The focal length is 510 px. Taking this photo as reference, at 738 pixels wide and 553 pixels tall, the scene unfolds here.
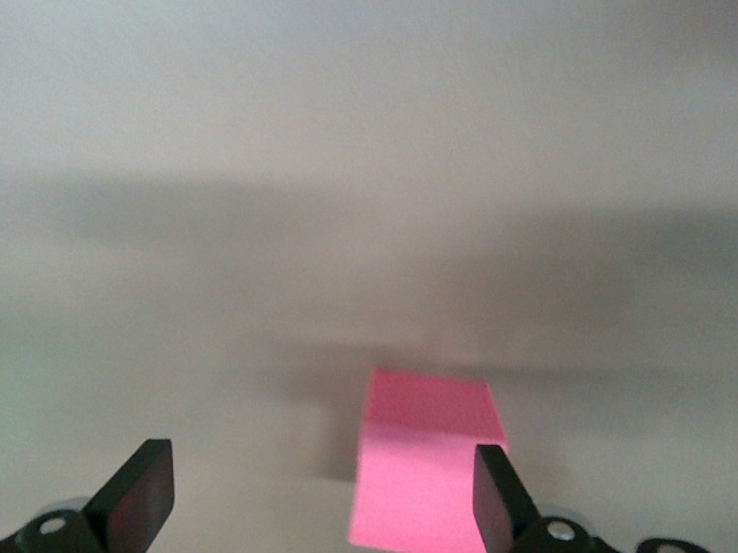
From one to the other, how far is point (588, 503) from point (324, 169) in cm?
22.9

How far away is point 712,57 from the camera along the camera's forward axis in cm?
20.3

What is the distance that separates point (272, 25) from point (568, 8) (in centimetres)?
11.8

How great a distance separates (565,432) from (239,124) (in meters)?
0.22

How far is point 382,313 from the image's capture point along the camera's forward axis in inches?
9.93

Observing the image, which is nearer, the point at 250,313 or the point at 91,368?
the point at 250,313

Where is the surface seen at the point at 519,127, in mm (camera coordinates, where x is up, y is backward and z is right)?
(63, -217, 63)

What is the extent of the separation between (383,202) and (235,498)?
199 mm

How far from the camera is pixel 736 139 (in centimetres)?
21.2

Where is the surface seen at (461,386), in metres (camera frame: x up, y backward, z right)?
(-0.055, -0.256, 0.046)

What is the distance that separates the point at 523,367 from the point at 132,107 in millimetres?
222

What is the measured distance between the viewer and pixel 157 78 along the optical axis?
0.22m

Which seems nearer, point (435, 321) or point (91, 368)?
point (435, 321)

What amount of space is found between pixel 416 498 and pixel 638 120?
0.18 m

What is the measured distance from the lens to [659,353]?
0.25 m

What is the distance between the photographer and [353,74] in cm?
21.4

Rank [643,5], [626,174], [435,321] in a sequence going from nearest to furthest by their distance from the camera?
[643,5], [626,174], [435,321]

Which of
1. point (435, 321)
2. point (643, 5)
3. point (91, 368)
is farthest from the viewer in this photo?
point (91, 368)

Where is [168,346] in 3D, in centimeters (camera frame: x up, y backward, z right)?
(-3.7, -26.9, -10.7)

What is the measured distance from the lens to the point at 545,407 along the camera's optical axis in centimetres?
26.3

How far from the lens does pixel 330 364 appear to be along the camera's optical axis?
0.868ft

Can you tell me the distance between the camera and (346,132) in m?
0.22

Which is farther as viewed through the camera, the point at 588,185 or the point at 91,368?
the point at 91,368
